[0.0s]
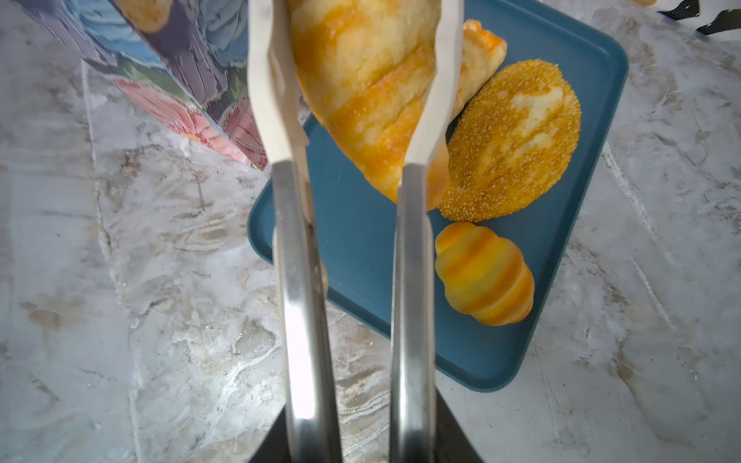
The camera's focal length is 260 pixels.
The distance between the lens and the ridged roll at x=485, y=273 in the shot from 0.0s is 19.6 centimetres.
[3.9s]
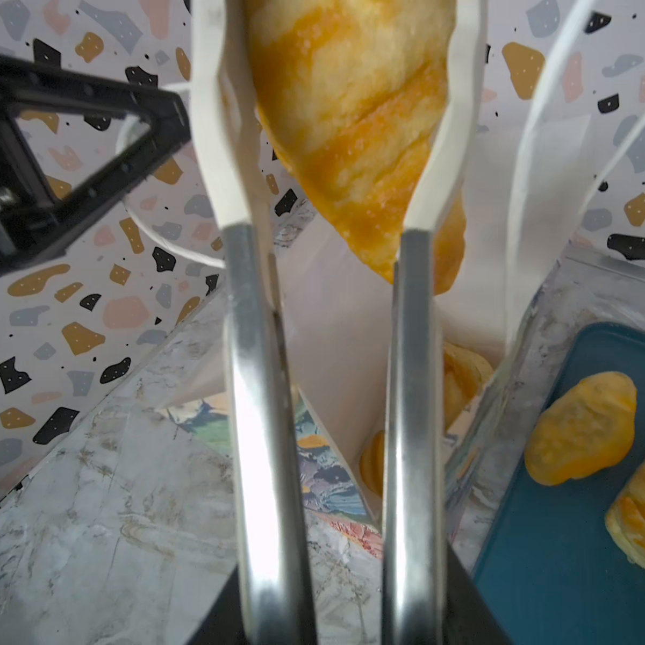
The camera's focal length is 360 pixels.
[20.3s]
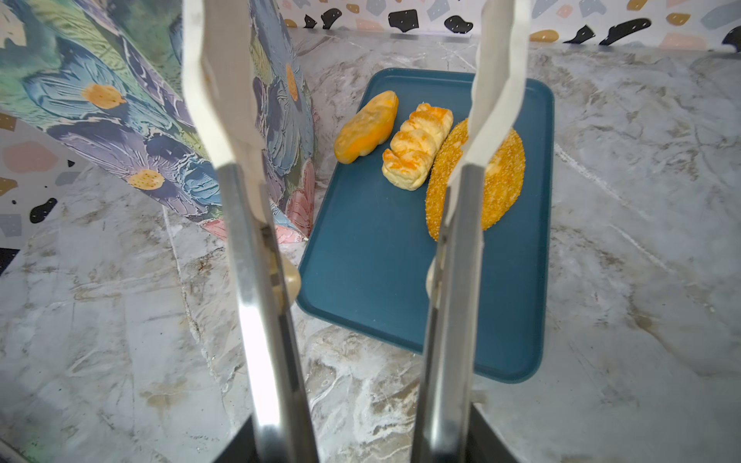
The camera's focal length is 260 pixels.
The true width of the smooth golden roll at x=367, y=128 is 5.3 centimetres.
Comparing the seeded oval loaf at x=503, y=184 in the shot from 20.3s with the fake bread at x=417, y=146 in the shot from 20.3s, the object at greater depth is the fake bread.
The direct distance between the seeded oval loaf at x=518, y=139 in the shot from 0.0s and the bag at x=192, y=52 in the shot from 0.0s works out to 23.1 centimetres.
